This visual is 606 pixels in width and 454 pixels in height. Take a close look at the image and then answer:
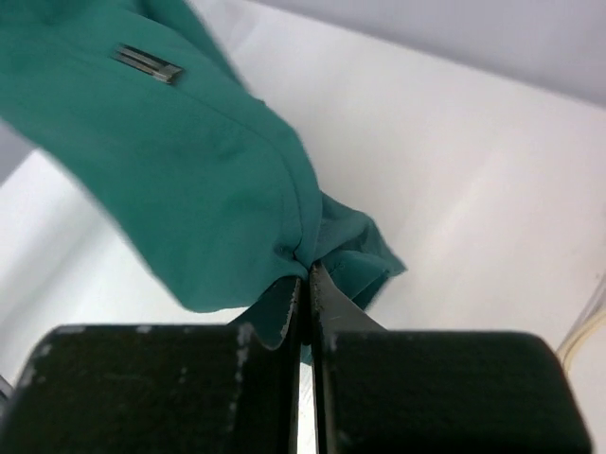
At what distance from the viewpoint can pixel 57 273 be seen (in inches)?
21.02

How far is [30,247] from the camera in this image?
56.0cm

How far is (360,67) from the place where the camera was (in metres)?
0.61

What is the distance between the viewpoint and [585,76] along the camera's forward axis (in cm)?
46.6

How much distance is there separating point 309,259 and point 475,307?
0.33m

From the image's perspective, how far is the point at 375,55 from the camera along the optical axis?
0.61 metres

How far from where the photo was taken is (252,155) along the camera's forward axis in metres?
0.18

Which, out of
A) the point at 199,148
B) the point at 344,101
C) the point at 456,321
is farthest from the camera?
the point at 344,101

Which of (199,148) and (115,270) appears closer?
(199,148)

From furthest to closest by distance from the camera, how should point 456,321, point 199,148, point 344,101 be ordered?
point 344,101 > point 456,321 > point 199,148

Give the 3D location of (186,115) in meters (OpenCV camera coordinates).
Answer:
(-0.059, -0.053, 0.181)

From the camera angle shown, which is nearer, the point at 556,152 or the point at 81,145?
the point at 81,145

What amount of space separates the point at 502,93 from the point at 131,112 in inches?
21.11

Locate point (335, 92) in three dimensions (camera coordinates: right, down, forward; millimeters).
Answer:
(45, -213, 596)

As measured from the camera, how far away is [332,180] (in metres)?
0.53

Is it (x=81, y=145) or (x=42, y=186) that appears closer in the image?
(x=81, y=145)

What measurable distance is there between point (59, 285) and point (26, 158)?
0.947ft

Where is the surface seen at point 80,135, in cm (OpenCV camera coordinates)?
(-11.7, -4.6, 19.1)

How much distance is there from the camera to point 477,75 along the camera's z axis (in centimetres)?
54.8

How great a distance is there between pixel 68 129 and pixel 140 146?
4.0 centimetres

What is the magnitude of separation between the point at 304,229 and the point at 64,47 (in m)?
0.15

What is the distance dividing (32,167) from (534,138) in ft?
2.58

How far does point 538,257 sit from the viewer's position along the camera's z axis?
441 millimetres
